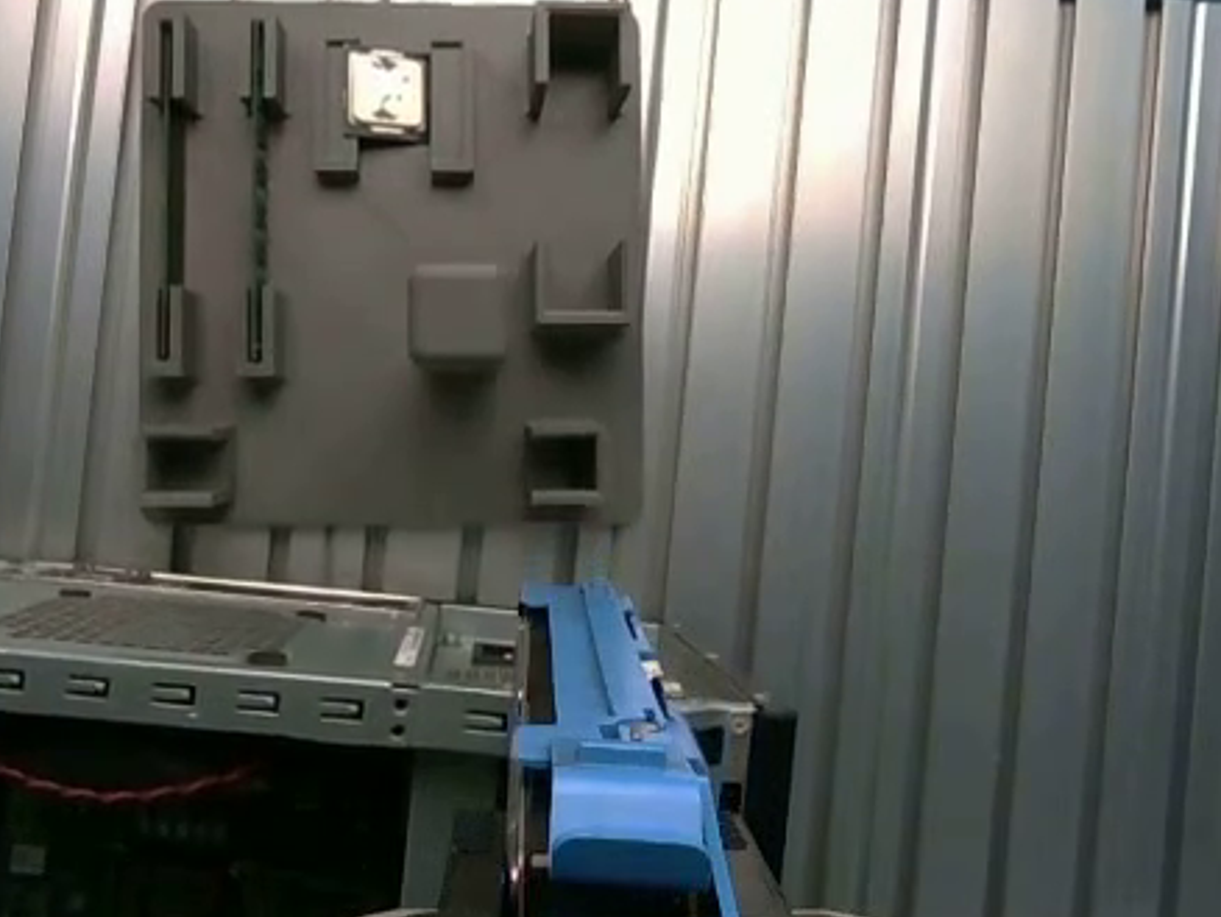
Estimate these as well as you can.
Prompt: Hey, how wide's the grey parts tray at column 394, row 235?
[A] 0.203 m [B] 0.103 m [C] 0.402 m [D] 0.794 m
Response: A

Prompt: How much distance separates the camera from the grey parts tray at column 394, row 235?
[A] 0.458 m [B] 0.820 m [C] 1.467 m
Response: A

